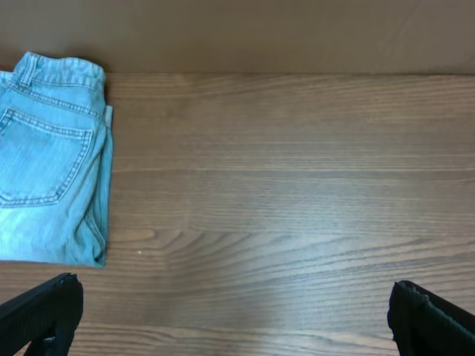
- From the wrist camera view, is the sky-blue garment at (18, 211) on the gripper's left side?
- yes
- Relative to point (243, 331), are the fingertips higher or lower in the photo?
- higher
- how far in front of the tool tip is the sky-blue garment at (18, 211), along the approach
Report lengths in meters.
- about 0.267 meters
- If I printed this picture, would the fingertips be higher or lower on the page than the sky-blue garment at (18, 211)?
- lower
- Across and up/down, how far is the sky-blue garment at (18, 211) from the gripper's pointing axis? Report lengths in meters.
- left by 0.275 meters and down by 0.138 meters
